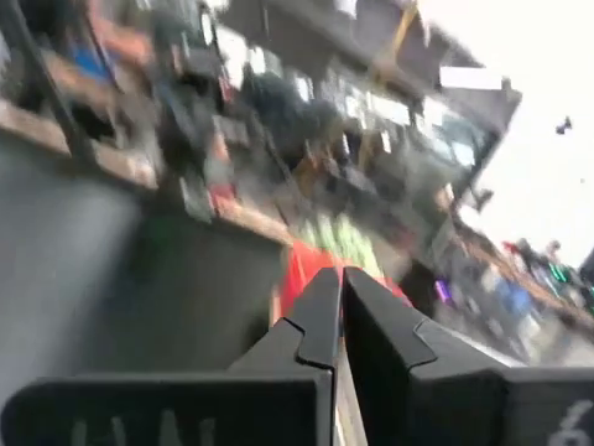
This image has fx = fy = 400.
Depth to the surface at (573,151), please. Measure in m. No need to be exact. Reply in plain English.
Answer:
Maybe 3.6 m.
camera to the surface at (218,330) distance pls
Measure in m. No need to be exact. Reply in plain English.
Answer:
0.5 m, roughly.
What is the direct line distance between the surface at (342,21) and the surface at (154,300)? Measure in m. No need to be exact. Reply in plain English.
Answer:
approx 3.8 m
